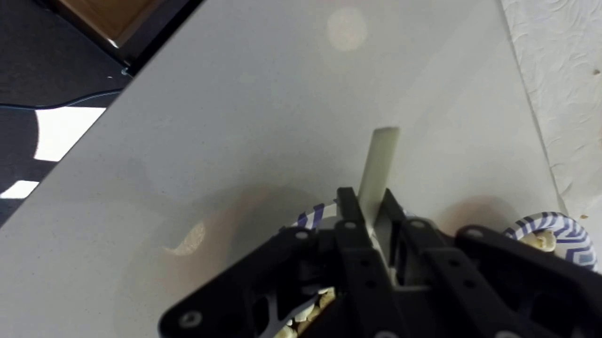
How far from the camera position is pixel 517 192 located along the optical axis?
30.5 centimetres

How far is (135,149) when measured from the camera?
0.19m

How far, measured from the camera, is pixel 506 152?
292mm

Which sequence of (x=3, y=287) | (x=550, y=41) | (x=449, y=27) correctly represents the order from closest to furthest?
1. (x=3, y=287)
2. (x=449, y=27)
3. (x=550, y=41)

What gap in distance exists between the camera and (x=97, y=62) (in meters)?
0.82

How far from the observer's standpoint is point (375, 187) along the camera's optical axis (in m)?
0.15

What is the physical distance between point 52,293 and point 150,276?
0.159ft

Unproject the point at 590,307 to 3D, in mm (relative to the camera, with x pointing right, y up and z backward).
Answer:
(74, -35, -89)

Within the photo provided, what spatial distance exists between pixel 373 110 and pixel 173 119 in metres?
0.13

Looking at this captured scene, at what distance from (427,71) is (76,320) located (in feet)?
0.89

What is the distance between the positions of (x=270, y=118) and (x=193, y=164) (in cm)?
5.3

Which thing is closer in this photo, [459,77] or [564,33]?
[459,77]

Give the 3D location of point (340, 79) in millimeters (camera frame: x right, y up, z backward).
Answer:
(24, 60, -224)

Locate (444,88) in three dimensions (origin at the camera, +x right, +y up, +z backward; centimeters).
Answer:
(10.4, 6.2, -25.6)

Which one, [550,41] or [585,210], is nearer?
[550,41]

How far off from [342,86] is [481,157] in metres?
0.14

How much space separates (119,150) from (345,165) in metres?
0.14

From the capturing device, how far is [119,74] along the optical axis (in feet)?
2.76

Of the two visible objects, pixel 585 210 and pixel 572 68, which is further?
pixel 585 210

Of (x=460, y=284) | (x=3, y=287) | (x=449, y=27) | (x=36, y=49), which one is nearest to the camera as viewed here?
(x=460, y=284)

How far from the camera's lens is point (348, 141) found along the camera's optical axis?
23.4 cm

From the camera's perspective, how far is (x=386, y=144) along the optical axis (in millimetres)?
145

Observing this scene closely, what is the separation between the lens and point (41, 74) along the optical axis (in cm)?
79.0
